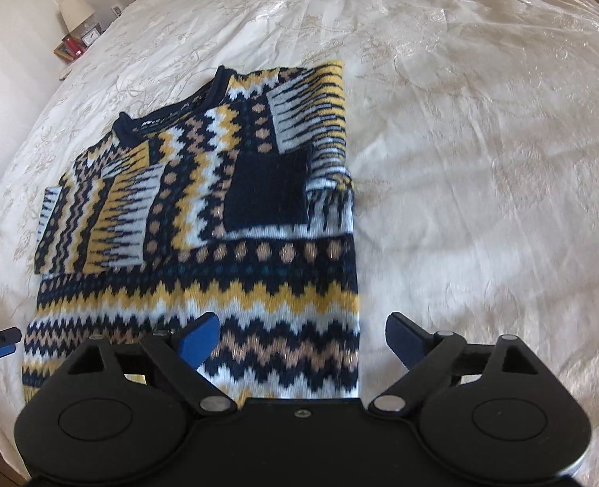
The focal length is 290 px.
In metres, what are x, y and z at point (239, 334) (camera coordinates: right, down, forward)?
(-0.039, 0.058, 0.181)

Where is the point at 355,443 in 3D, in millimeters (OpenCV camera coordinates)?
(10, 37, 44)

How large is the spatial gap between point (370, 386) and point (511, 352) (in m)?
0.10

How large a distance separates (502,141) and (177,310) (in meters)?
0.28

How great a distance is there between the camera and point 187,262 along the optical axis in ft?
0.70

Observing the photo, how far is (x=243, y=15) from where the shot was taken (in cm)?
40.5

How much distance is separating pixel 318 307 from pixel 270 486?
5.68 inches

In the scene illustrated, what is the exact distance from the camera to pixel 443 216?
17.7cm

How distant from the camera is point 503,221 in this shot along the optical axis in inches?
6.30

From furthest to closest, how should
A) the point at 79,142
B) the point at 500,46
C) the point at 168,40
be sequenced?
the point at 168,40 > the point at 79,142 > the point at 500,46

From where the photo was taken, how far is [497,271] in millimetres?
151

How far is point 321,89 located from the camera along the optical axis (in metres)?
0.23

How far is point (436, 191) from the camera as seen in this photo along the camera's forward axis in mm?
186

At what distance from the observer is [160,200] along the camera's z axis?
0.786 feet

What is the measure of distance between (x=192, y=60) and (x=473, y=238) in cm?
44.4

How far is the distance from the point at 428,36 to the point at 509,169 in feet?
0.67

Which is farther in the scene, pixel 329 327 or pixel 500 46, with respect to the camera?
pixel 500 46

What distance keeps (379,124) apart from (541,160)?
0.439 feet

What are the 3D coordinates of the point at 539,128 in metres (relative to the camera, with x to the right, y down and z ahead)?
(0.183, -0.090, 0.156)

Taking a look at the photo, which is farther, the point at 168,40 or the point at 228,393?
the point at 168,40

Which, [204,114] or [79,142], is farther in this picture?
[79,142]

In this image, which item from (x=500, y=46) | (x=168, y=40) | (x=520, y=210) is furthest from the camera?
(x=168, y=40)

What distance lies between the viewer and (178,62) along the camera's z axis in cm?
38.5
